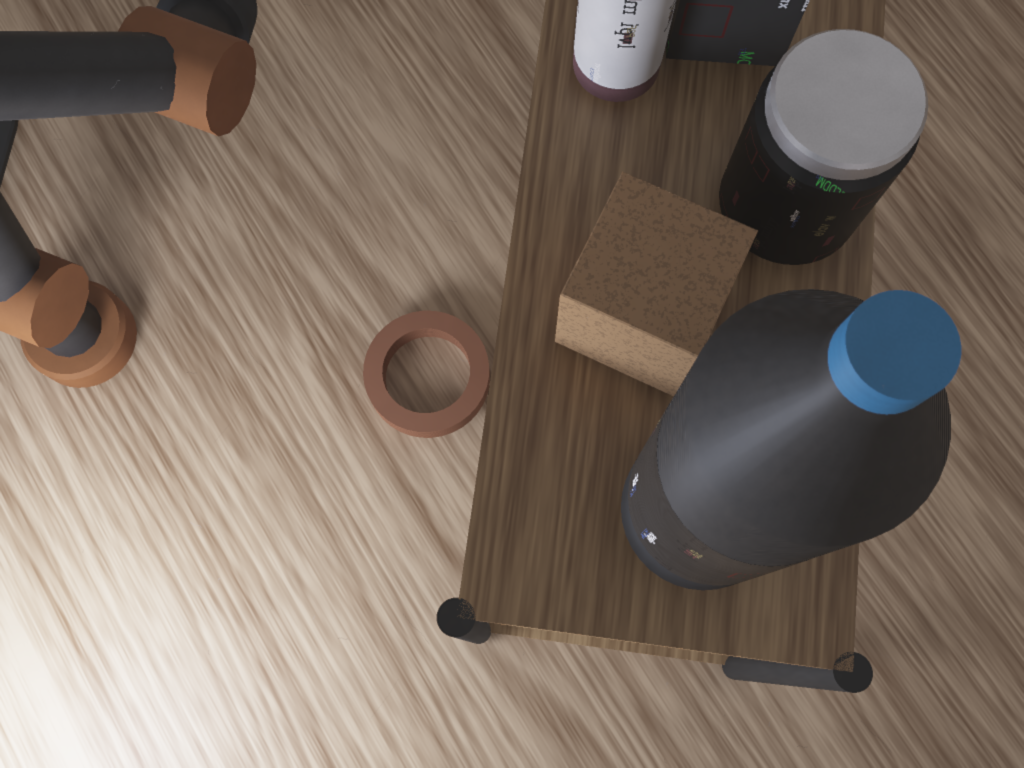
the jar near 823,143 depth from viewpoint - 0.489 meters.
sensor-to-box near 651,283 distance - 0.516 meters.
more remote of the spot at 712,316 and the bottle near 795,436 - The spot at 712,316.
